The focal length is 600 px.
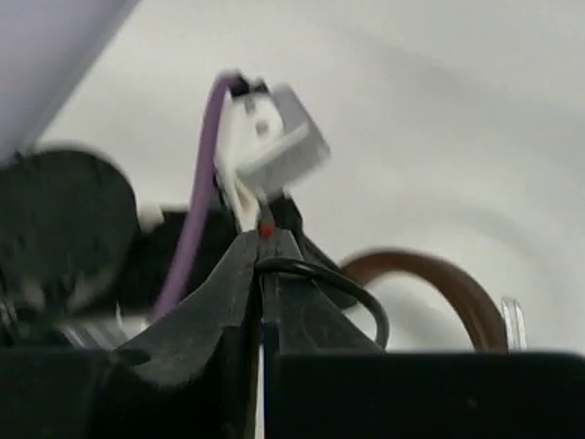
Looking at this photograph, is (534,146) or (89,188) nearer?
(89,188)

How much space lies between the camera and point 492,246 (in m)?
0.45

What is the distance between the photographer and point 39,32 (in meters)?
0.70

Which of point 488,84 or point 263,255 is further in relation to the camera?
point 488,84

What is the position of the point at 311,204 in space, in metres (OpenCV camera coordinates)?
(0.016, -0.014, 0.523)

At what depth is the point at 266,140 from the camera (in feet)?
0.85

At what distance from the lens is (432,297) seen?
456 millimetres

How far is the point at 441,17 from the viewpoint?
51.4 centimetres

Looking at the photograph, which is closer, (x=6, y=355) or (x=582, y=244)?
(x=6, y=355)

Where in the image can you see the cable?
(360, 297)

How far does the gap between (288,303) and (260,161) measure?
0.17 m

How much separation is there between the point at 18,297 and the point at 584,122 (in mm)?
397

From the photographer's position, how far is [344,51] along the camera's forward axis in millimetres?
551

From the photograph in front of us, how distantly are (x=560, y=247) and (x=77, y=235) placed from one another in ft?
1.11

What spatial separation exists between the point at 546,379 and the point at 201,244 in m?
0.28

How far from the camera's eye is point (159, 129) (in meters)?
0.63

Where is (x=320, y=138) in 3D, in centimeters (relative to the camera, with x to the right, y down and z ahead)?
(1.3, -3.7, 26.7)

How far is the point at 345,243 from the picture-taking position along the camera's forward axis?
49.9 centimetres
